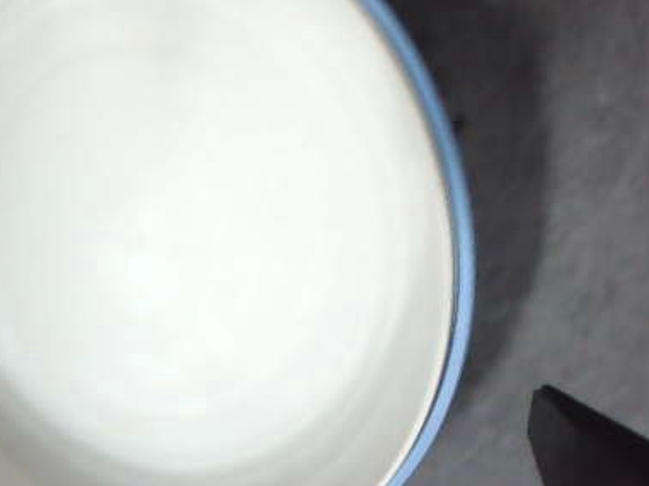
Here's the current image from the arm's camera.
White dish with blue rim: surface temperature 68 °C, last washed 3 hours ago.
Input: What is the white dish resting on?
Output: On a dark grey surface.
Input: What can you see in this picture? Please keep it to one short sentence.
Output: A round white dish with a blue rim, a dark grey surface and a black gripper tip.
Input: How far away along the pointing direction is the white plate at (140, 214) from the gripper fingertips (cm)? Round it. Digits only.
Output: 13
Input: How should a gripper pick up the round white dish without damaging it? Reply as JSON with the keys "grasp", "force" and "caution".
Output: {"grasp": "pinch the rim from the side", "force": "gentle but firm", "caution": "keep it level and avoid knocking the edge, as it may chip"}
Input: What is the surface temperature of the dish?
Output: The dish's surface temperature is 68 °C.
